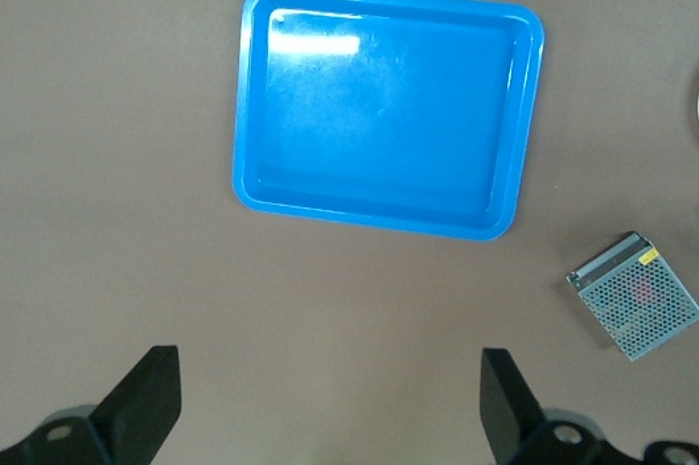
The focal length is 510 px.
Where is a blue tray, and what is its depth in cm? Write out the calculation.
Position in the image: (386, 103)
Endpoints: (238, 95), (528, 125)
Apparent span = sqrt((528 - 238)^2 + (125 - 95)^2) = 292 px
Actual span: about 33.4 cm
Depth = focal length * actual span / apparent span = 510 * 33.4 / 292 = 58.3 cm
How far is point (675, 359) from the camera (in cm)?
63.8
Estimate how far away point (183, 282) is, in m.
0.678
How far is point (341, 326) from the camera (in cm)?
67.0
